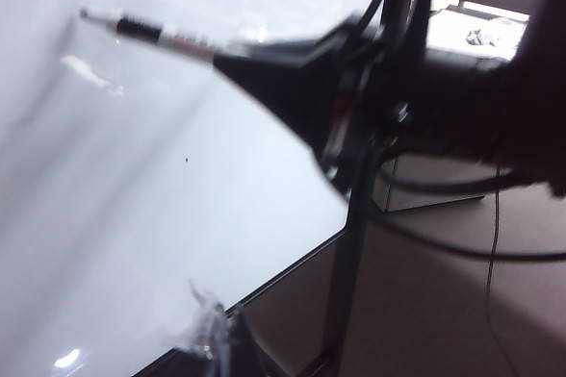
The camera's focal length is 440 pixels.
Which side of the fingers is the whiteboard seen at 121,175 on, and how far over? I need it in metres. left 0.114 m
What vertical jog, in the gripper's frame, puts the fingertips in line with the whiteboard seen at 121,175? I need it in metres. down 0.116 m
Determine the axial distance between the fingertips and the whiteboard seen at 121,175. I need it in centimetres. 23.8 cm
